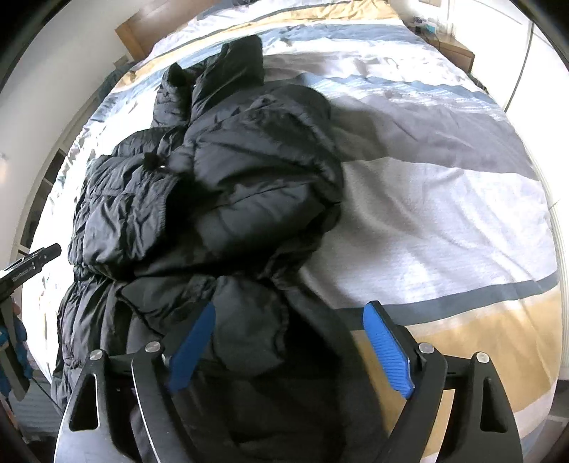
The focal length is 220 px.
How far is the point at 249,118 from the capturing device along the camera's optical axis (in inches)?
8.15

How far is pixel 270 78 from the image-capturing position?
38.1 centimetres

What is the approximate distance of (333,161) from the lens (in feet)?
0.64

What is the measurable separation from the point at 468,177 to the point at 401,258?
178 mm

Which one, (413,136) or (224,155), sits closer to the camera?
(224,155)

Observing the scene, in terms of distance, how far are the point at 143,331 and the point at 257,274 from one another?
135 mm

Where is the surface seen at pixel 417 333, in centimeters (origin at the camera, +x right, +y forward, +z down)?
(12.6, 17.7, 8.9)

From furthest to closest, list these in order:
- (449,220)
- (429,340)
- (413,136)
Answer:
(413,136)
(449,220)
(429,340)

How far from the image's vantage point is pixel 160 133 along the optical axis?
327mm

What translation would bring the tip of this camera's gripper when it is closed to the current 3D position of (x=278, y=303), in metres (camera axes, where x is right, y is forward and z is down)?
(-0.010, 0.039, 0.011)

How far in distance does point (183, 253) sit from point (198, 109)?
303 millimetres

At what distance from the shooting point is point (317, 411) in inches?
5.65

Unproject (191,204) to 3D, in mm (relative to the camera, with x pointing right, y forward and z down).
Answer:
(-92, 187, -36)

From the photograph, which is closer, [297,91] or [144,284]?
[144,284]

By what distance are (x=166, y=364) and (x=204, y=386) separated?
0.421ft

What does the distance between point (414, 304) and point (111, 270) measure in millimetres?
337

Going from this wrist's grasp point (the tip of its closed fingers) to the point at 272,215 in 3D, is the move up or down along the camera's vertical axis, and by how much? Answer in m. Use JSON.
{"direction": "up", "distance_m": 0.058}

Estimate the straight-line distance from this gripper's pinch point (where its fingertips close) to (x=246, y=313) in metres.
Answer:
0.05

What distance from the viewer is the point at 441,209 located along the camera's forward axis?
215 mm

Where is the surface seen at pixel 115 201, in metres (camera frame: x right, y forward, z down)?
(-0.201, 0.189, -0.048)

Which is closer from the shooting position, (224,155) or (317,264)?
(224,155)

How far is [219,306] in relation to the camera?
0.548 feet

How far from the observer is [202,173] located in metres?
0.19

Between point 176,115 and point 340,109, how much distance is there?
310mm

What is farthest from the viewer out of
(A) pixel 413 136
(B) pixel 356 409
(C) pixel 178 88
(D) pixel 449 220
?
(C) pixel 178 88

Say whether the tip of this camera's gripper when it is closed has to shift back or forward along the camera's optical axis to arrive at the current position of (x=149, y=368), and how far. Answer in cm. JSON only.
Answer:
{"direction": "back", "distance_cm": 7.4}

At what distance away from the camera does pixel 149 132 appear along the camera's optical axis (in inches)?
13.13
